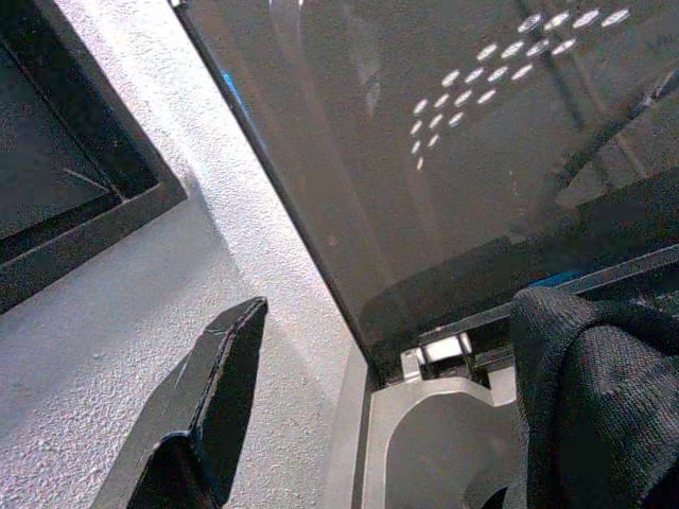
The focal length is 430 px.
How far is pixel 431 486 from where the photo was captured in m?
0.226

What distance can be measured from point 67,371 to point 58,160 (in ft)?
0.572

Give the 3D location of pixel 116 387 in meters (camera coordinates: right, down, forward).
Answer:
(-0.159, 0.099, 0.301)

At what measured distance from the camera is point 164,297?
36.6 centimetres

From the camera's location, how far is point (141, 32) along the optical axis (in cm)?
39.3

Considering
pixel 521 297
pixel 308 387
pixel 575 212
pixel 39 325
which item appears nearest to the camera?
pixel 521 297

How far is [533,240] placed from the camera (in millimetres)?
248

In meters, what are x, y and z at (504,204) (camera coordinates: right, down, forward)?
(0.094, -0.025, 0.242)

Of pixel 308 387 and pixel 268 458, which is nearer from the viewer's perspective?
pixel 268 458

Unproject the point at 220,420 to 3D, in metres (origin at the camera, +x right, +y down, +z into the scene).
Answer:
(-0.021, 0.031, 0.076)

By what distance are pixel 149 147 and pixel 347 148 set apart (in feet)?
0.783

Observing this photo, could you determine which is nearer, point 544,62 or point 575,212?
point 544,62

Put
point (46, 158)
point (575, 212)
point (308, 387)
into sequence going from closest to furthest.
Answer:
point (575, 212) < point (46, 158) < point (308, 387)

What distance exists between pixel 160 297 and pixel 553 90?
32.4 centimetres

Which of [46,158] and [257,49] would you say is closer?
[257,49]

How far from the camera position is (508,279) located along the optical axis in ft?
0.852

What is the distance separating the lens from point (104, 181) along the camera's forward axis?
1.232 feet

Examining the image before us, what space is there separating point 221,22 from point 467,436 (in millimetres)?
265

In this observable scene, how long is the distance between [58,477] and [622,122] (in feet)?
1.236

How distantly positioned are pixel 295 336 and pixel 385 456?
28.1 cm

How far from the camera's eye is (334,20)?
21.5 cm

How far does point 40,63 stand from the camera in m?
0.355

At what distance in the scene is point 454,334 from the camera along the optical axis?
261 mm
